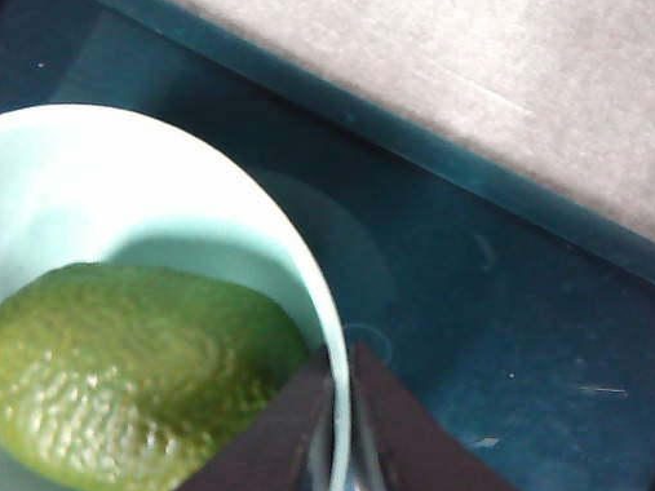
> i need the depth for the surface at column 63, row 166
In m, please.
~0.139 m
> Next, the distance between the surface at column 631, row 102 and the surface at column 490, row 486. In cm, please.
~12.1 cm
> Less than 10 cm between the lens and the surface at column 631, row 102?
no
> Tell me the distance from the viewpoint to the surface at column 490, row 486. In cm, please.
~7.3 cm
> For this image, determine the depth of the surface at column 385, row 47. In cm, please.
~16.4 cm
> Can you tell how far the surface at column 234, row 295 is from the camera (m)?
~0.138 m
